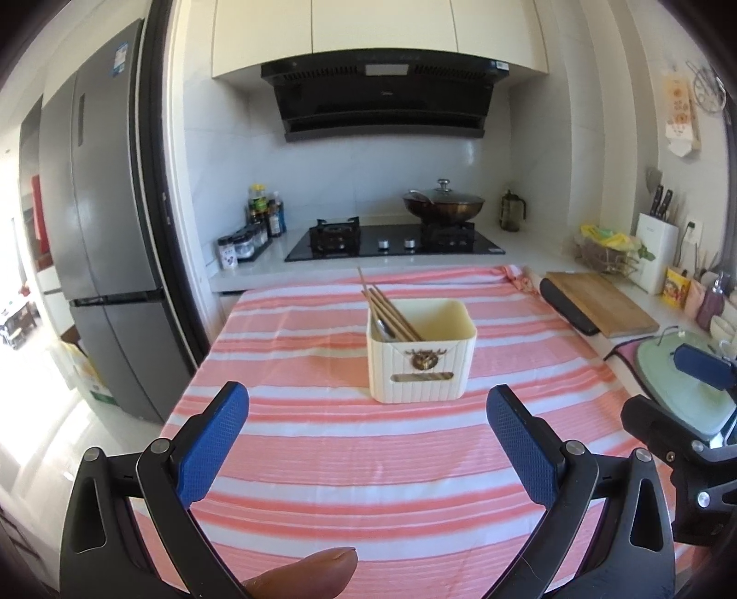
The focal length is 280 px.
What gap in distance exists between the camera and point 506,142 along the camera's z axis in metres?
1.12

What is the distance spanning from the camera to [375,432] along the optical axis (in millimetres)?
395

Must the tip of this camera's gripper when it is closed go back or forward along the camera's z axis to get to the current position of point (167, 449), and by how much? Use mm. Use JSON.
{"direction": "back", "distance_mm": 69}

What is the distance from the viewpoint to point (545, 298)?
682mm

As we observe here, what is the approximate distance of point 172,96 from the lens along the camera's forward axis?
503 mm

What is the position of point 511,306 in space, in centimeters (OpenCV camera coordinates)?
(38.9, 0.4, 68.8)

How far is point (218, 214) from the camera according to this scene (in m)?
0.89

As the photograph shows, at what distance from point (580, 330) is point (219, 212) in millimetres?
1174

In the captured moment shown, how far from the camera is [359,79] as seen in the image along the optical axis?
2.806 feet

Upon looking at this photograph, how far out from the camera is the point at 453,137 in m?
1.14

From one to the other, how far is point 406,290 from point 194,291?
2.155ft

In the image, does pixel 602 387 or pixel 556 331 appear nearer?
pixel 602 387

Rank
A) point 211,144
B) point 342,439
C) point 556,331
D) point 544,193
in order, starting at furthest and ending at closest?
point 544,193
point 211,144
point 556,331
point 342,439

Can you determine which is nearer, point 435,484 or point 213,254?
point 435,484

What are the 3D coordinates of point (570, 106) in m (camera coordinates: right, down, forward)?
(0.721, -0.702, 0.617)

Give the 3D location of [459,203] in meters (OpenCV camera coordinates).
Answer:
(0.324, -0.350, 0.901)

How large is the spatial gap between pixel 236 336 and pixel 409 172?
1055mm

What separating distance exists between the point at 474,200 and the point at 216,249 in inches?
37.24

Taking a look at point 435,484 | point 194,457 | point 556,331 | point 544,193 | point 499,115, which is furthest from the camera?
point 499,115

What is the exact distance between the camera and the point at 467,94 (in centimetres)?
88.5

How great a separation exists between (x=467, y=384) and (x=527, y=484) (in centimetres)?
42.8

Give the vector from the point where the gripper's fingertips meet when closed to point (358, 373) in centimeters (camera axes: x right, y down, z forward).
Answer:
(-1.4, 9.1, 38.3)

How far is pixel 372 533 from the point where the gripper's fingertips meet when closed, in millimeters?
264

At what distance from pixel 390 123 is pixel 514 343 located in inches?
40.05

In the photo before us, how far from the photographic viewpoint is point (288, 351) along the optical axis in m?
0.58

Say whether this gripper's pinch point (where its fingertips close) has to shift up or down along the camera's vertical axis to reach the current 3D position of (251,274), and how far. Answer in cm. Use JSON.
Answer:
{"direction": "up", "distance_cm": 13.0}

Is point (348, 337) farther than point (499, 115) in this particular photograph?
No
